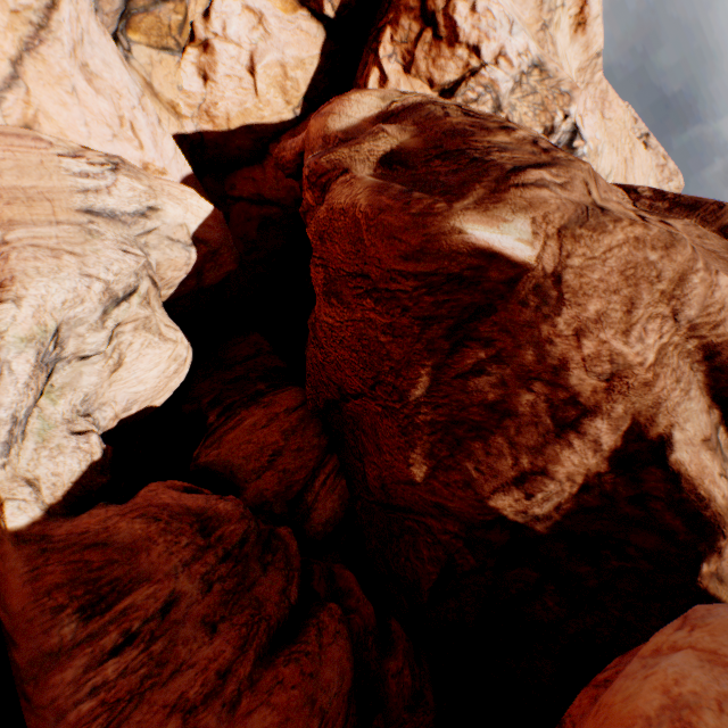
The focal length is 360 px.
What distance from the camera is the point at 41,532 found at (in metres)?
5.83

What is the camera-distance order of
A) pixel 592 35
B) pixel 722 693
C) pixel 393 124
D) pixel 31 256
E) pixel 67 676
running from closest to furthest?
pixel 722 693
pixel 67 676
pixel 31 256
pixel 393 124
pixel 592 35

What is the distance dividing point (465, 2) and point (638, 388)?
78.4 ft

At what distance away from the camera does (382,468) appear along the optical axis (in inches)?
400

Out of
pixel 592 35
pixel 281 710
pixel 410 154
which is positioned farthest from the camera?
pixel 592 35

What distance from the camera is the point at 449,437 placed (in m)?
8.81

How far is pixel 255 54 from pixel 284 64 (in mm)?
1824

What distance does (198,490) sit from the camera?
909 centimetres

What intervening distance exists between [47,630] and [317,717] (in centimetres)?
438

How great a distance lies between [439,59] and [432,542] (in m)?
25.8

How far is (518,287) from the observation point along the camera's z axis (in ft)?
24.7

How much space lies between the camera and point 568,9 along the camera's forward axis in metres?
30.4

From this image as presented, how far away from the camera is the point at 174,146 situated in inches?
576

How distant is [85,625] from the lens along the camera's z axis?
5.31 meters

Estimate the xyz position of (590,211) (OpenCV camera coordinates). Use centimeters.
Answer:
(512, -345, 821)

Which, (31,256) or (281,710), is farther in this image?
(31,256)

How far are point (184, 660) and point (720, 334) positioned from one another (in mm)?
11717

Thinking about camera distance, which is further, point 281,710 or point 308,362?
point 308,362

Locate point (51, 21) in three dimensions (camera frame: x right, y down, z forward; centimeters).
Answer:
(-875, -961, 1020)

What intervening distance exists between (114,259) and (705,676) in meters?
12.1

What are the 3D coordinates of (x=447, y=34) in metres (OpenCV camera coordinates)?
(4.79, -18.87, 20.86)

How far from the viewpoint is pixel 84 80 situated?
11.5 metres

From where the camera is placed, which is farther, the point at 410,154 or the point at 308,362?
the point at 308,362
